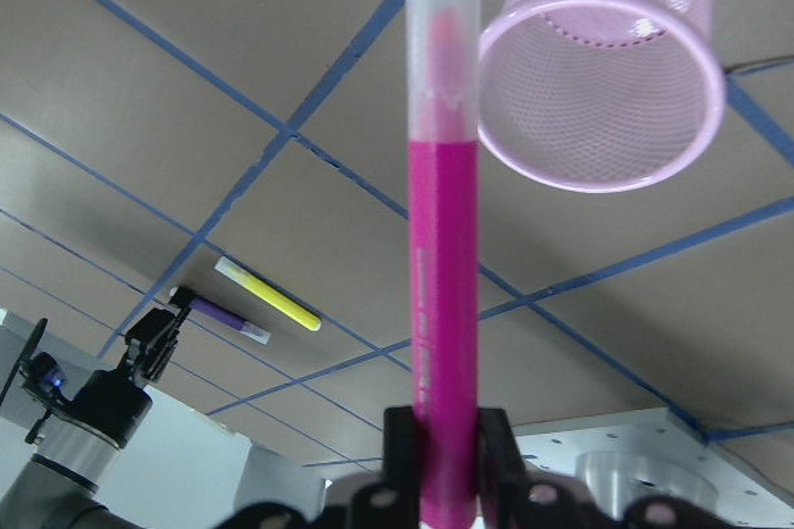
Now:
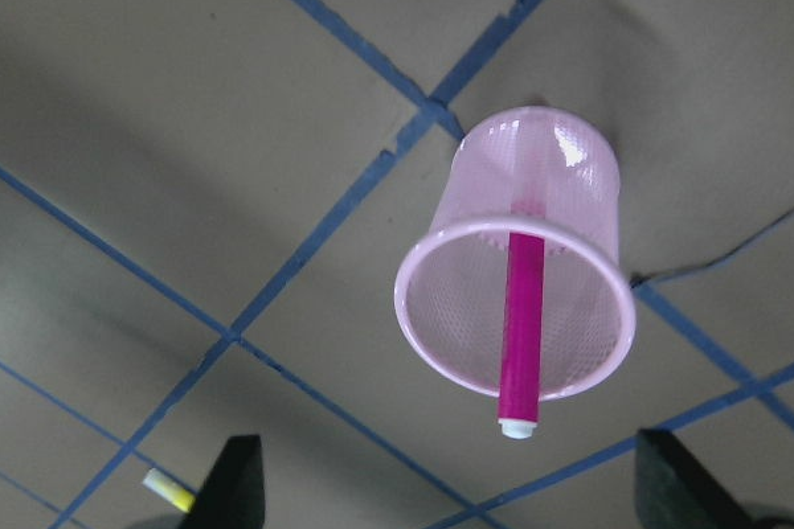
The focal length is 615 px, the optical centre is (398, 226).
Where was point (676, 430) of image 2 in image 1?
[739, 230]
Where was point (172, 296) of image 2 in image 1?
[228, 92]
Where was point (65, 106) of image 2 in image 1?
out of view
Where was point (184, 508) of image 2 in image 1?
[254, 291]
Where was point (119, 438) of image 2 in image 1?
[190, 229]
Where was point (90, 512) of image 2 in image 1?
[170, 293]
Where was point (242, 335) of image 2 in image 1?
[300, 131]
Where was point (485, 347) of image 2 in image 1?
[551, 139]
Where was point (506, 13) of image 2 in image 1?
out of view
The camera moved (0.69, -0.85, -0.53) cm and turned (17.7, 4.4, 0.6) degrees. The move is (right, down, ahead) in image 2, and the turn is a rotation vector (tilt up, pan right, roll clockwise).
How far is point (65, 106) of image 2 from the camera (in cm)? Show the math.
Same point in image 1: out of view, so can't triangulate
Depth by eye: about 35.3 cm
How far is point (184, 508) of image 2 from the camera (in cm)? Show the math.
Same point in image 1: (254, 291)
Lens distortion: small
With the camera's turn undone = (254, 291) rotated by (-17.7, -4.4, -0.6) degrees = (189, 502)
Parallax in y = 502 - 508 = -6 px, too small to triangulate
Depth by eye: about 60.3 cm
